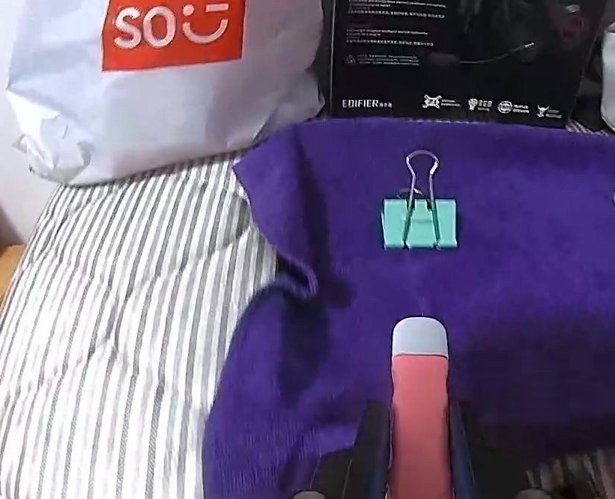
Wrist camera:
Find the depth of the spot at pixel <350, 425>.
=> about 0.159 metres
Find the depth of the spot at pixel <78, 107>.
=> about 0.272 metres
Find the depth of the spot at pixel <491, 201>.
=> about 0.283 metres
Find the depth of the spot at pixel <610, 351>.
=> about 0.198 metres
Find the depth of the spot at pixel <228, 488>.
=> about 0.144 metres
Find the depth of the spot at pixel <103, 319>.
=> about 0.247 metres
